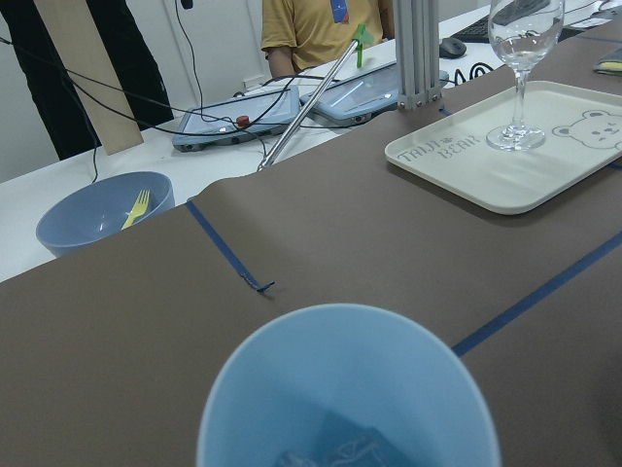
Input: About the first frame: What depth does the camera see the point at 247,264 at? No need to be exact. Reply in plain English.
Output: Its depth is about 47 centimetres.
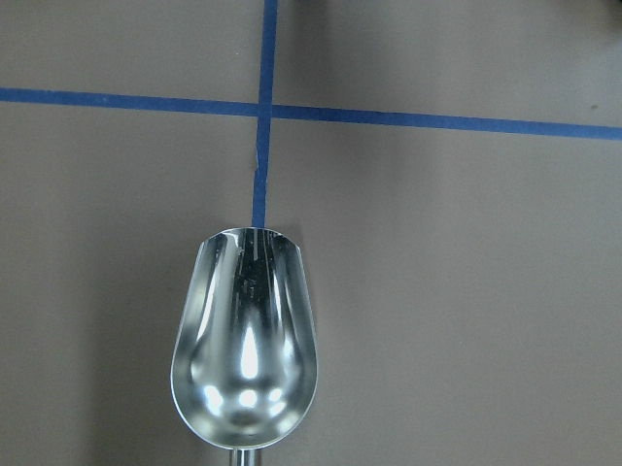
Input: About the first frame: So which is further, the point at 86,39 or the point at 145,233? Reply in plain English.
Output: My answer is the point at 86,39.
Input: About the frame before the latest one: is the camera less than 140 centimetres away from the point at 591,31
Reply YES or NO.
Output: YES
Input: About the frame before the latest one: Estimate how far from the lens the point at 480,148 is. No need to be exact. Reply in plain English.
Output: Depth: 57 centimetres.
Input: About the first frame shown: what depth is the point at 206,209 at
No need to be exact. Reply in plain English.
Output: It's roughly 58 centimetres from the lens.
